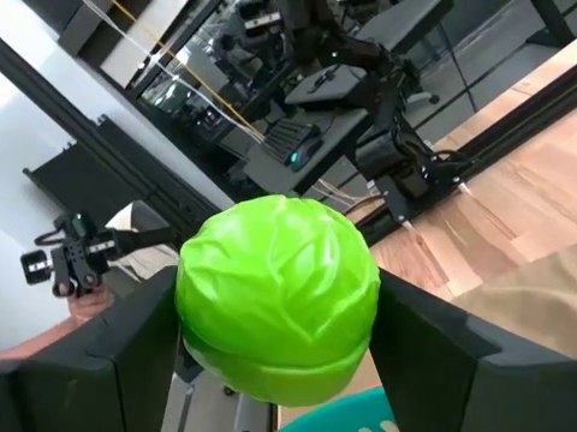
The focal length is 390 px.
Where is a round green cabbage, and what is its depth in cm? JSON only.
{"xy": [280, 299], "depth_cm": 8.0}
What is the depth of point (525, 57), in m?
2.40
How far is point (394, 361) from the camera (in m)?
0.08
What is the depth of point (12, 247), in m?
2.83
